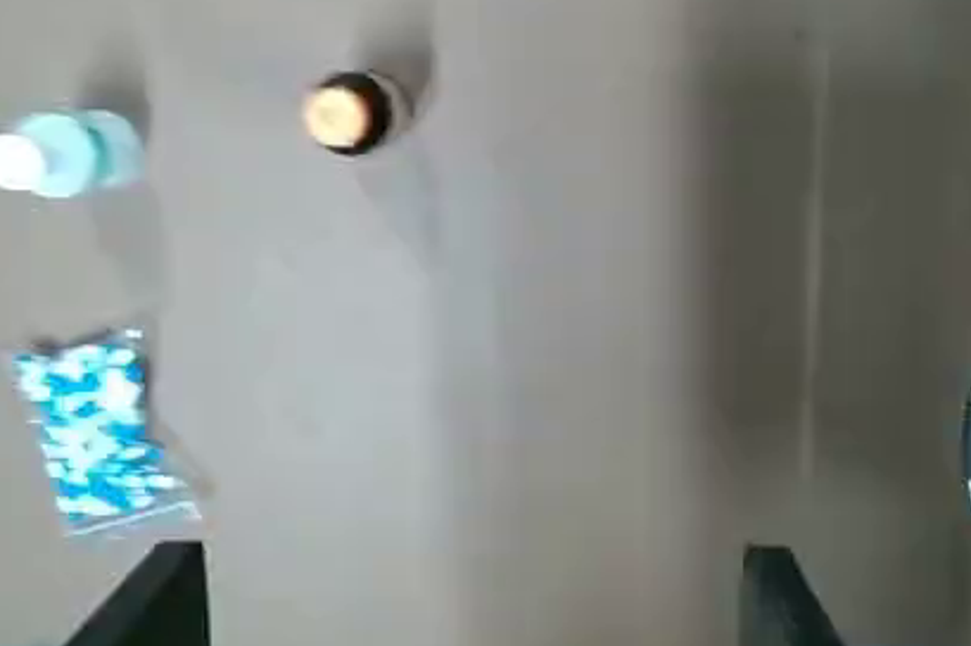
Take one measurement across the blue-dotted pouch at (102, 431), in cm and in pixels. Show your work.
Real size ≈ 12.6 cm
Edges: (75, 343), (131, 522)
Apparent size = √((131 − 75)² + (522 − 343)²) = 188 px
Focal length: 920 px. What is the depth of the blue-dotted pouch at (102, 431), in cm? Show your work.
Distance = focal length × real size / apparent size = 920 × 12.6 / 188 = 61.7 cm
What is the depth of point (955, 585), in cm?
60.1
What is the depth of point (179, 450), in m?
0.600
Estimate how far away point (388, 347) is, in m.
0.581
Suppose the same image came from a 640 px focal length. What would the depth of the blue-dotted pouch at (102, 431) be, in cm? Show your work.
Distance = focal length × real size / apparent size = 640 × 12.6 / 188 = 42.9 cm
